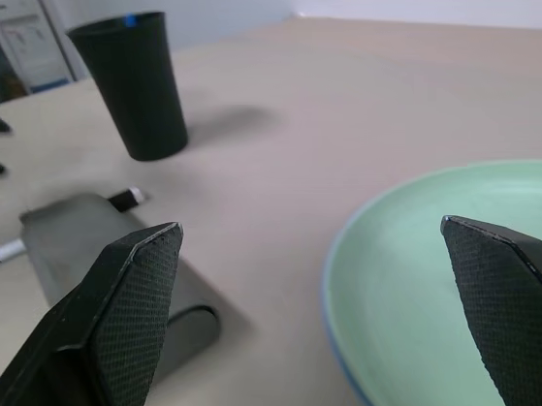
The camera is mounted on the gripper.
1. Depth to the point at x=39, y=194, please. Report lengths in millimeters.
344mm
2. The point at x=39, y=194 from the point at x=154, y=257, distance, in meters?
0.320m
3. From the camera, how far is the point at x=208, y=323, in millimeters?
176mm
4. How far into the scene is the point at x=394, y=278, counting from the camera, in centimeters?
19.1cm
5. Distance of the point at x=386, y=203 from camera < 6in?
no
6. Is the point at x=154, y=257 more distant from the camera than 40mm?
yes
